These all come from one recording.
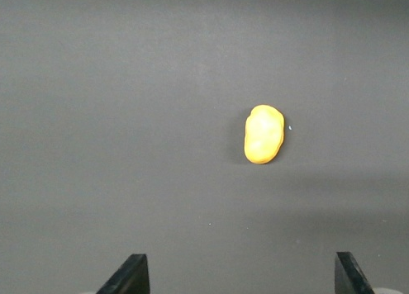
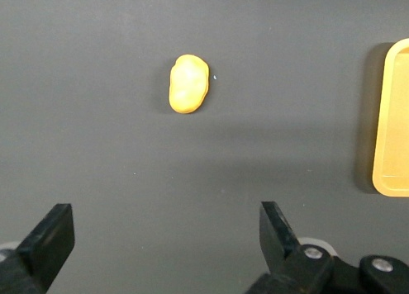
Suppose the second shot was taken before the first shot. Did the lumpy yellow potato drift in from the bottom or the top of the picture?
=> the top
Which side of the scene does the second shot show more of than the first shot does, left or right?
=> right
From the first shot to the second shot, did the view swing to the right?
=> yes
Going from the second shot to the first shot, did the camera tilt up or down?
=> up
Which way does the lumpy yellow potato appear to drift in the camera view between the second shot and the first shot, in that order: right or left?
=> right
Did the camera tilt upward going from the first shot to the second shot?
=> no
